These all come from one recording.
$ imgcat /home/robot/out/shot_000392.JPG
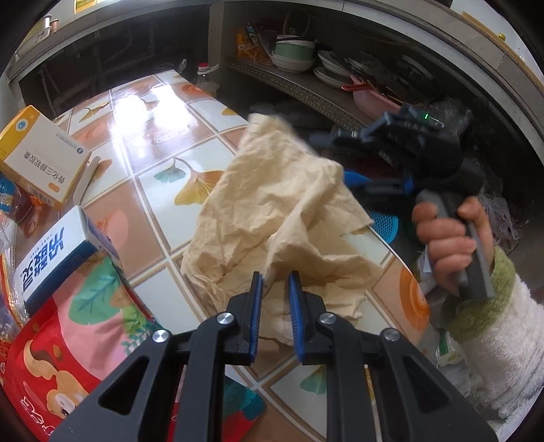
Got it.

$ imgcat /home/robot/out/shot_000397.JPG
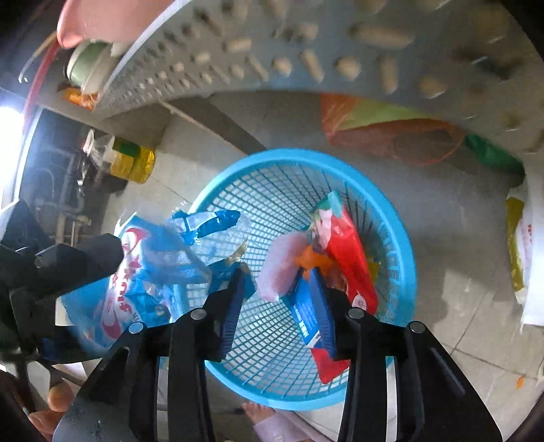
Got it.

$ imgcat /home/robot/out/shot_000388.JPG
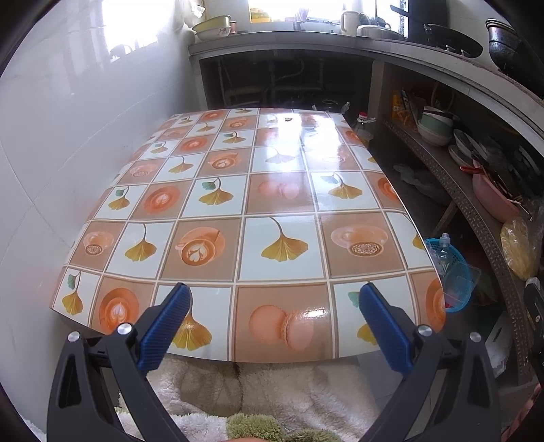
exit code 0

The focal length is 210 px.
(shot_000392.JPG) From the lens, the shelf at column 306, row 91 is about 55.5 cm away.
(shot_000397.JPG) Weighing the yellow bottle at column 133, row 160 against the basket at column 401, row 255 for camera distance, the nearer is the basket.
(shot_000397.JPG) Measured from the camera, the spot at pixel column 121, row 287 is 11.1 cm away.
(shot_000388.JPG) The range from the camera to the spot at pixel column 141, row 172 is 36.8 cm.
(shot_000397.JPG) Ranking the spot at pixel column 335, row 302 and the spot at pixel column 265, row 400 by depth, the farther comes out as the spot at pixel column 265, row 400.
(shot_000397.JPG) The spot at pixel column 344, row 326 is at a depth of 7.4 cm.
